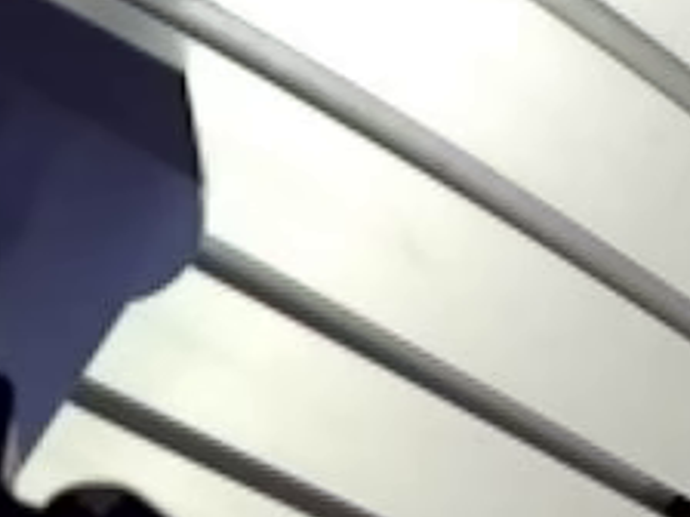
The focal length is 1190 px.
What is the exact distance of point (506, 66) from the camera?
0.28m

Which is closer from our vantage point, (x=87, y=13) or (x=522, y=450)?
(x=87, y=13)

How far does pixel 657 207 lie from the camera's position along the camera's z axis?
304mm

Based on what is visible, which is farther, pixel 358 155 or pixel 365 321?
pixel 365 321

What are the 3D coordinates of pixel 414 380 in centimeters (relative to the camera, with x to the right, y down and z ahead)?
(1.9, 3.2, 31.7)

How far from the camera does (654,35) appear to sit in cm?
28.3

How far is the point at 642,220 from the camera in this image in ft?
1.00

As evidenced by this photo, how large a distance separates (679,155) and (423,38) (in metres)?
0.08

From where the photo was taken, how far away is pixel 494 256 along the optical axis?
302 millimetres

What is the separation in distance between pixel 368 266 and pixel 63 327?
0.10 meters

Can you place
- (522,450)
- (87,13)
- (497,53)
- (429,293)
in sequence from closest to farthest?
(87,13) < (497,53) < (429,293) < (522,450)

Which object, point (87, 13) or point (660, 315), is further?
point (660, 315)

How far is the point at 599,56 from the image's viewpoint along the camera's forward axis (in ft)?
0.93

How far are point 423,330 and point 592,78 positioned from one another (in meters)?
0.08

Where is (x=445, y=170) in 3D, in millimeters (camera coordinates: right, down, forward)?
(25, -22, 298)

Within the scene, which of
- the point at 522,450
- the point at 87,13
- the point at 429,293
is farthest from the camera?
the point at 522,450

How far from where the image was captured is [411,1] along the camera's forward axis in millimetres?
270

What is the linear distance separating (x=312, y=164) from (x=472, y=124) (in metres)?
0.04

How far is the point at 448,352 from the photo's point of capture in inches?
12.26

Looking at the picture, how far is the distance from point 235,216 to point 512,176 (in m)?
0.07

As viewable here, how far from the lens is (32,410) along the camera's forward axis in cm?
21.9

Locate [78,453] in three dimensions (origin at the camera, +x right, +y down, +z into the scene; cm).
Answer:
(-7.0, 5.2, 30.7)

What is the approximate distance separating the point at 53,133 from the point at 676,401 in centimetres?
20.8
